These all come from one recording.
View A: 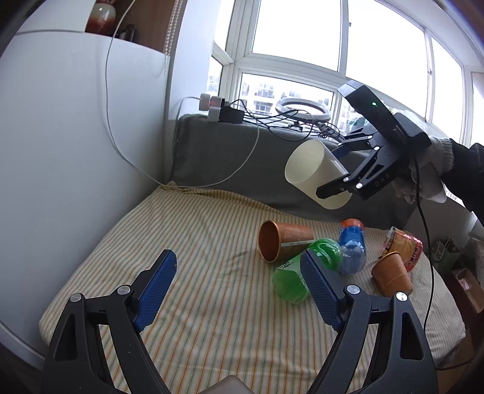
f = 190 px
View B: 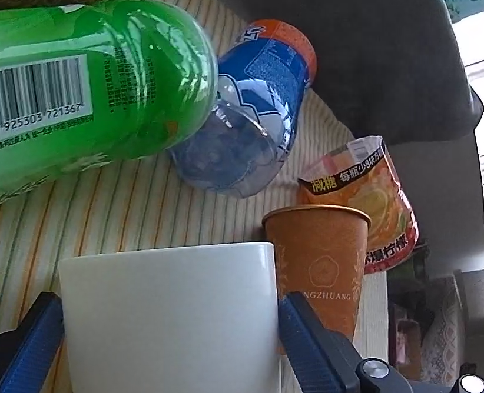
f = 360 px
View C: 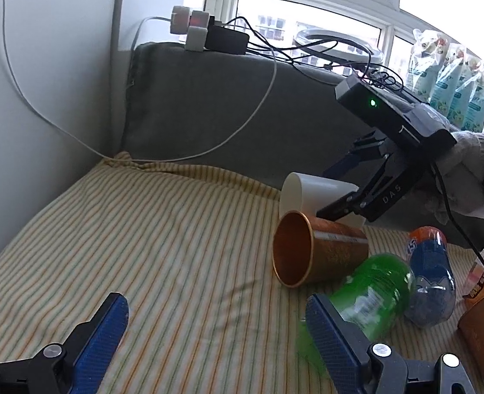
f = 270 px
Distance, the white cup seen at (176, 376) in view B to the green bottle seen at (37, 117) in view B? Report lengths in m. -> 0.075 m
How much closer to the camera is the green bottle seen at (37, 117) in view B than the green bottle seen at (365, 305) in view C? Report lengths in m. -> 0.090 m
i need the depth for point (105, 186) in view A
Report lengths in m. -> 0.316 m
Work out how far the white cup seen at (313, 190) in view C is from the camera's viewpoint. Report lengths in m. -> 0.286 m
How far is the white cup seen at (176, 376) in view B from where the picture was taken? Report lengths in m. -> 0.085 m
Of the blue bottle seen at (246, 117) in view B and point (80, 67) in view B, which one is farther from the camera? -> The blue bottle seen at (246, 117) in view B
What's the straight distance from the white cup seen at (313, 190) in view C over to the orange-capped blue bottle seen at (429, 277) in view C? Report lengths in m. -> 0.159 m
